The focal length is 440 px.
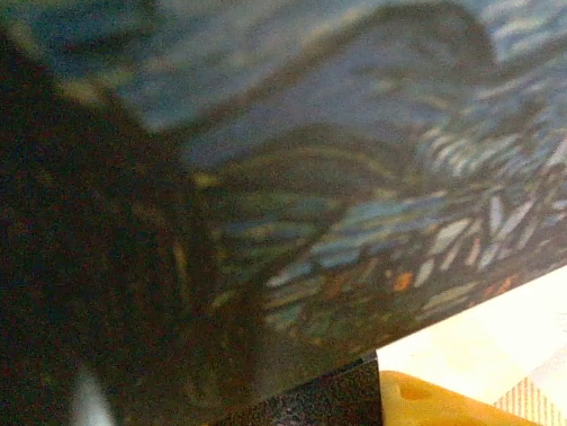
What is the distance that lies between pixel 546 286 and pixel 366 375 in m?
0.363

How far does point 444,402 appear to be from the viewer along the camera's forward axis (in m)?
0.069

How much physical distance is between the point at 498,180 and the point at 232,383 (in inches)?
1.36

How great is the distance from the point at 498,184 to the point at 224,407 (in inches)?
1.47

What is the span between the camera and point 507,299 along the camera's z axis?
0.326 meters

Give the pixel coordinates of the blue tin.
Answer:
(394, 178)

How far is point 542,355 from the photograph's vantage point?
1.890ft

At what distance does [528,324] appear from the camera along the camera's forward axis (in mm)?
415

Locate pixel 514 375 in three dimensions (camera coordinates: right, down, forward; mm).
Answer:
(309, 217, 570)

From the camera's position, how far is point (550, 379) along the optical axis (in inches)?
25.34

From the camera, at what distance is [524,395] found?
0.657 meters

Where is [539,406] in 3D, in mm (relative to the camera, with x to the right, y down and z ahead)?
(386, 291, 640)

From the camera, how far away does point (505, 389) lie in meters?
0.608

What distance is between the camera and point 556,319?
1.531ft

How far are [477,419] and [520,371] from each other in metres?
0.609
